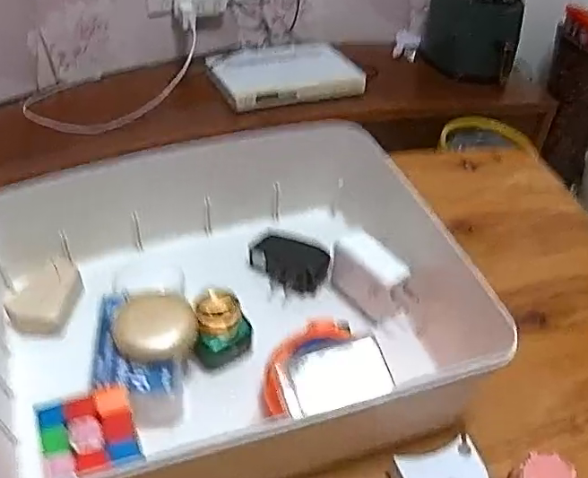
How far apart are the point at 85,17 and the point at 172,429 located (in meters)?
1.210

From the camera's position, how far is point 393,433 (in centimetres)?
30.4

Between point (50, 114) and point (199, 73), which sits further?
point (199, 73)

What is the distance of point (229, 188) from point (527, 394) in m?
0.277

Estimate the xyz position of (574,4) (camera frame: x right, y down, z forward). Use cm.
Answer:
(88.7, -82.6, 153.2)

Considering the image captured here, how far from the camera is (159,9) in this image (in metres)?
1.289

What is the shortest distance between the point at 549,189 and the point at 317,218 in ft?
0.903

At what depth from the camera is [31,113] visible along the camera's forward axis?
1203 millimetres

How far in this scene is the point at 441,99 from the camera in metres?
1.326

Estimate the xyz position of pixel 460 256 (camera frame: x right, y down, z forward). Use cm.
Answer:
(10.4, 0.7, 33.8)

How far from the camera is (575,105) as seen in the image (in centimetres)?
145.3

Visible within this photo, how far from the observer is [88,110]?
120.3 centimetres

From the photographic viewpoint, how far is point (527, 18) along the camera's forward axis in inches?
60.69

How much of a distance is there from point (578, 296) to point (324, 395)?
0.941 ft

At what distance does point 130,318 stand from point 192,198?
0.443ft

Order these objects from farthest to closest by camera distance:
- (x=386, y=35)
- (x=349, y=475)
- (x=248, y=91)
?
1. (x=386, y=35)
2. (x=248, y=91)
3. (x=349, y=475)

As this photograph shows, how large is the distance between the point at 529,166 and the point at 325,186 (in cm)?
27.6

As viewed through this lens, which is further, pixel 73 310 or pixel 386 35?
pixel 386 35

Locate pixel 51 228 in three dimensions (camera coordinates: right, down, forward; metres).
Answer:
(-0.184, -0.016, 0.397)

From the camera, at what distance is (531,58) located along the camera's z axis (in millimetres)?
1641

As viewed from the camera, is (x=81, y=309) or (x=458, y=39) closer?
(x=81, y=309)

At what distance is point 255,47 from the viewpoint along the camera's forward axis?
1451 mm

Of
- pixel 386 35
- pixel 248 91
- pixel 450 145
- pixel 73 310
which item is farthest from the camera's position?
pixel 386 35
